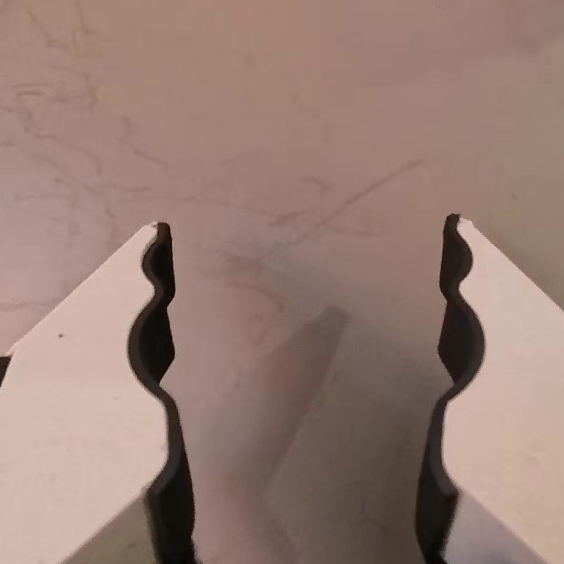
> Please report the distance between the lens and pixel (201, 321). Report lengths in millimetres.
The camera is 178 millimetres from pixel (201, 321).
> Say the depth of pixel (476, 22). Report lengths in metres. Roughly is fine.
Pixel (476, 22) sits about 0.19 metres away.
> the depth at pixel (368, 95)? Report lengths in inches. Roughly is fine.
7 inches from the camera.
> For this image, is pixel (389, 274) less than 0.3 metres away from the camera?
yes
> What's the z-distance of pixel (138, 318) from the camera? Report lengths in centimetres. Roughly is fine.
I'd say 10 centimetres.
